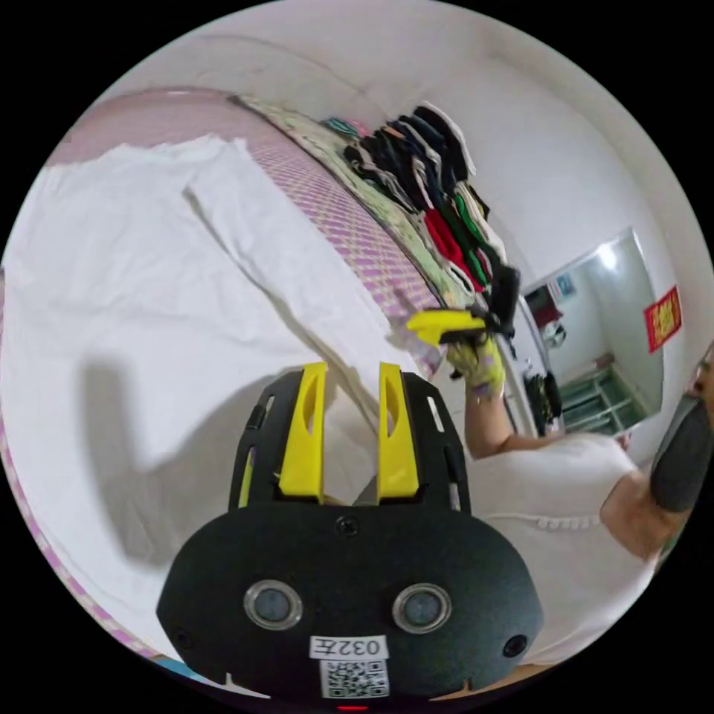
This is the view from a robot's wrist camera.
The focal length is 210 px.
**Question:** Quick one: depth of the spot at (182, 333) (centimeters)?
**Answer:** 15.4 cm

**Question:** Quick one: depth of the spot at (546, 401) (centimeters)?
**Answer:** 167.2 cm

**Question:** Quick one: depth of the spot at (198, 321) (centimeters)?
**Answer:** 16.9 cm

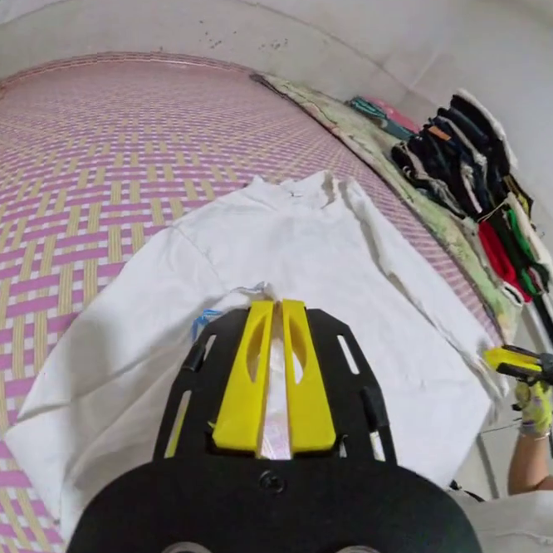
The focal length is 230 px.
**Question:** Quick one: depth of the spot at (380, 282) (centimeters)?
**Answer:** 43.6 cm

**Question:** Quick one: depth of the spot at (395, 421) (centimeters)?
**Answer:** 26.7 cm

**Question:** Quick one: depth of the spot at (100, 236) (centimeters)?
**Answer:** 28.2 cm

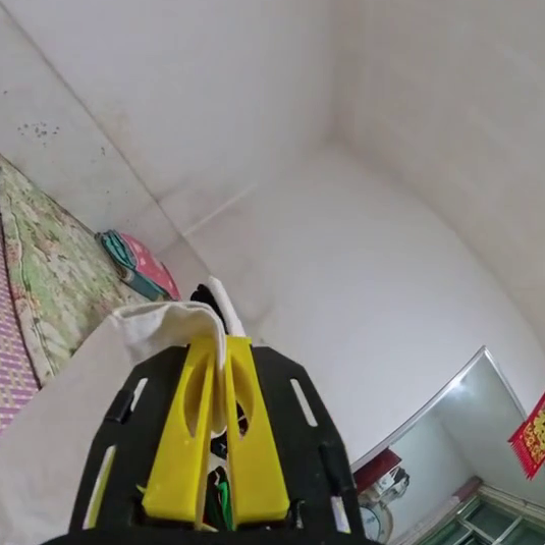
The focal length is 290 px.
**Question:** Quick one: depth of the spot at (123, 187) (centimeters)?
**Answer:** 195.9 cm

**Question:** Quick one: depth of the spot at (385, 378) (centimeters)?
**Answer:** 210.6 cm

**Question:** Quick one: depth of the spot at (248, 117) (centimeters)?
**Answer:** 226.8 cm

